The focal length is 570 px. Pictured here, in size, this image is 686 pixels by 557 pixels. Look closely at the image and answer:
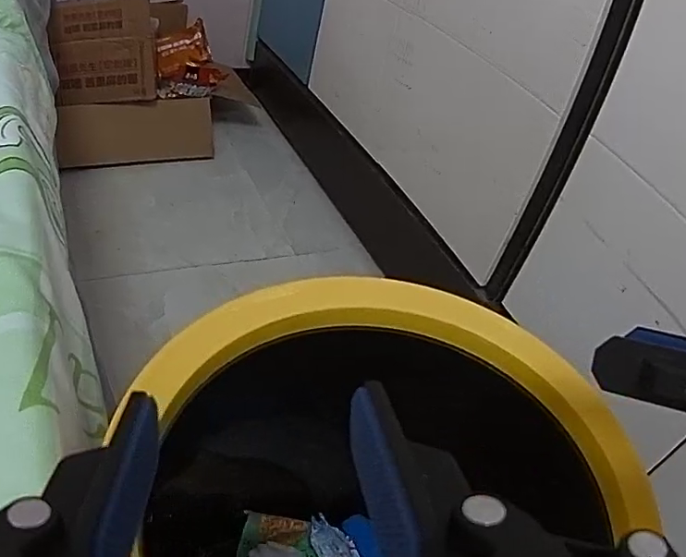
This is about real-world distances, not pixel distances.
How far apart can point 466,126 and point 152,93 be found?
0.757 meters

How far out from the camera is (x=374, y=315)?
31.7 cm

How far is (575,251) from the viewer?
0.750m

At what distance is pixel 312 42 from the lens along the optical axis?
1.305m

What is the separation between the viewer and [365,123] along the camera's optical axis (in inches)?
45.94

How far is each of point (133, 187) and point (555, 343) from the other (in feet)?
3.095

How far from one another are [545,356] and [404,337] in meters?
0.085

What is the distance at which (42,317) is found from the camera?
243 millimetres

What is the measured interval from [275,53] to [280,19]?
10.1cm

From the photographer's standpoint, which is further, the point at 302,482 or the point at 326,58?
the point at 326,58

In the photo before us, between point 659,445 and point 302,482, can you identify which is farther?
point 659,445

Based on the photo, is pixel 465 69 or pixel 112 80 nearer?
pixel 465 69

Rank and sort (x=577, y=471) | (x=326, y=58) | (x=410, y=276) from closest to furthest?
1. (x=577, y=471)
2. (x=410, y=276)
3. (x=326, y=58)

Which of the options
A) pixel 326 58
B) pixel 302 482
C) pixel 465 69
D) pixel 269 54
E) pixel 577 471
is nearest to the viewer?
pixel 577 471

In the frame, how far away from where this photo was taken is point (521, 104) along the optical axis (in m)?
0.787

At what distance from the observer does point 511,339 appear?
0.322 m

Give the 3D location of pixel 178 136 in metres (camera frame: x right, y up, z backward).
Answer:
(-0.392, 0.347, -1.307)

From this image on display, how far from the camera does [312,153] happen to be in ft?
4.585

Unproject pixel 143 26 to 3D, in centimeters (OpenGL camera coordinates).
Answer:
(-43.9, 58.0, -114.7)

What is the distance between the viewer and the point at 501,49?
79.5 centimetres

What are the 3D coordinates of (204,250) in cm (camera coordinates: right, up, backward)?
(-27.9, 5.6, -112.6)

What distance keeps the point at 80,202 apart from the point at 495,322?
1058 millimetres

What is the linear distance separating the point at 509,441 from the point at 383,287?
0.414 feet
